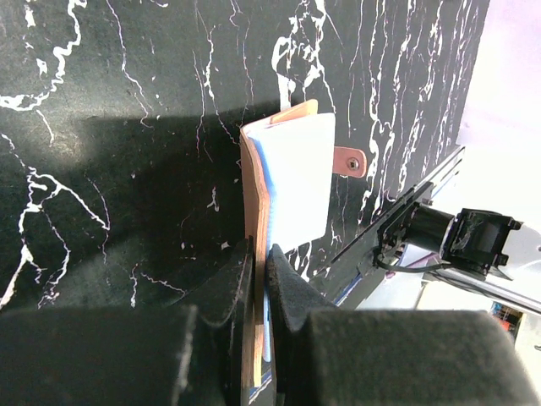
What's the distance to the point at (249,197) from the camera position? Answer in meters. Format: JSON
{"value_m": 0.145}

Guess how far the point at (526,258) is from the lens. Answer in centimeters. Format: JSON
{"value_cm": 38.3}

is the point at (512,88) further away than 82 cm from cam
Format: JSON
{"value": false}

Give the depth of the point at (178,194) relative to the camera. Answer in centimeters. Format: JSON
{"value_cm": 17.5}

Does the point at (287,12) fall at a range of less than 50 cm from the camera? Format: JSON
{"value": true}

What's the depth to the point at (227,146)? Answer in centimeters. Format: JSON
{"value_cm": 19.1}

